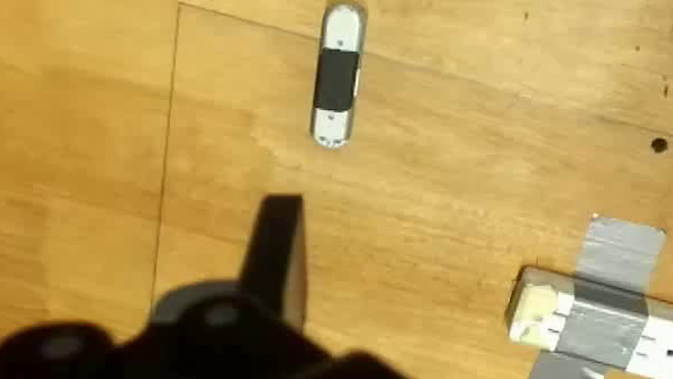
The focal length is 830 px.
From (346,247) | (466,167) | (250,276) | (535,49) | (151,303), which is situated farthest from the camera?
(151,303)

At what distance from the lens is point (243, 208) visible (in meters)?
0.558

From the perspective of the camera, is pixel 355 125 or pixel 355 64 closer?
pixel 355 64

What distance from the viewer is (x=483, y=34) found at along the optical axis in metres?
0.482

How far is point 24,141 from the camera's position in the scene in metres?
0.571

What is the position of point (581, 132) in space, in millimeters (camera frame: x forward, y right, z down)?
(491, 148, -35)

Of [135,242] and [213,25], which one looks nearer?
[213,25]

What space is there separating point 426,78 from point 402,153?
0.051 m

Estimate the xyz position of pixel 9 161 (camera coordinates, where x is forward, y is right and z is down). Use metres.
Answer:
(0.580, -0.219, -0.019)

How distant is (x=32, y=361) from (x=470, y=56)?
0.414 meters

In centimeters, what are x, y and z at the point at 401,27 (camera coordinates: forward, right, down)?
(49.0, 3.9, -9.5)

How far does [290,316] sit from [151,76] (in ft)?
1.403

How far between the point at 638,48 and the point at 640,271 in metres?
0.144

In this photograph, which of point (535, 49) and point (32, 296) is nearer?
point (535, 49)

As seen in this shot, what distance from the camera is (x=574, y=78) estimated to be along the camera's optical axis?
48.1 centimetres

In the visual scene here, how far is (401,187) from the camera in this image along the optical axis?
20.82 inches

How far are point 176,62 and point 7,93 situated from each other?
12.0cm

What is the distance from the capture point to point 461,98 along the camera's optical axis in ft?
1.634

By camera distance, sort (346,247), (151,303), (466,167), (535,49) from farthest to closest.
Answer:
(151,303), (346,247), (466,167), (535,49)

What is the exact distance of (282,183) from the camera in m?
0.545

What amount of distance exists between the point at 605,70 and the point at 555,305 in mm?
146

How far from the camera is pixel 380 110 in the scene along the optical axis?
1.680ft

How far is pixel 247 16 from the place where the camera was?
0.507 m
